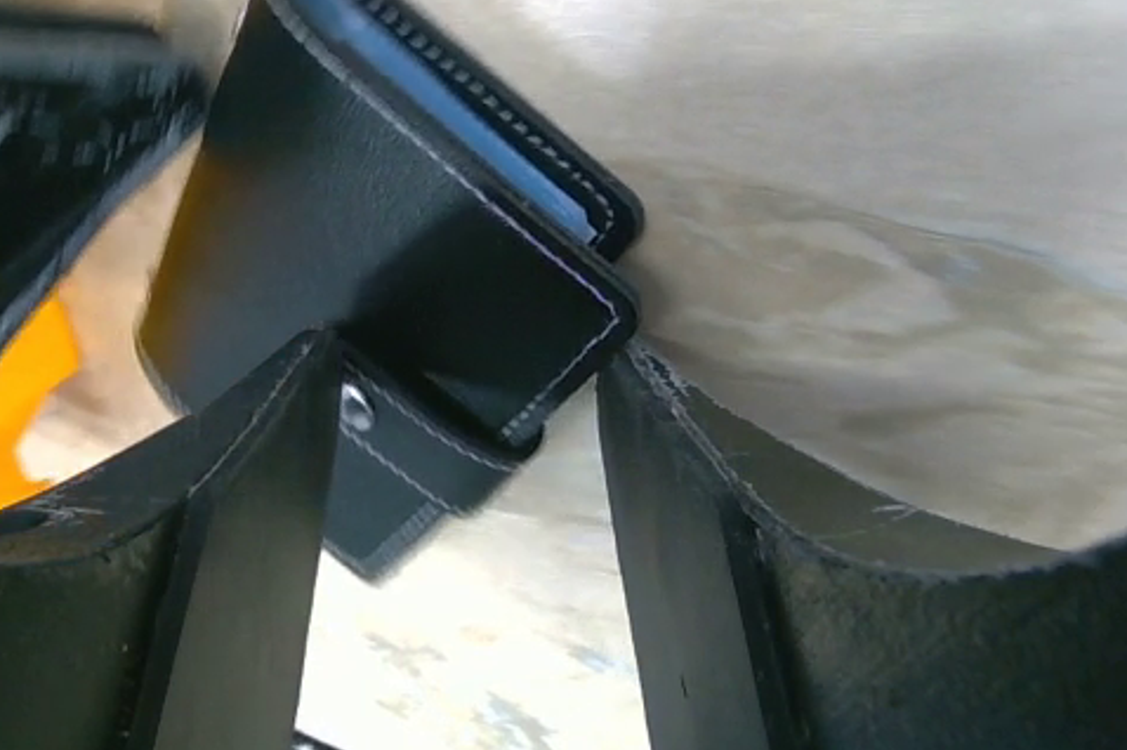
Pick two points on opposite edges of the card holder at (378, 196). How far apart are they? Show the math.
Real span ≈ 7.6 cm
Opposite edges: (206, 135), (542, 423)
Apparent span = √((542 − 206)² + (423 − 135)²) = 443 px
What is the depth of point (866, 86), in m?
0.113
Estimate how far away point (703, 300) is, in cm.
13.8
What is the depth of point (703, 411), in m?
0.105
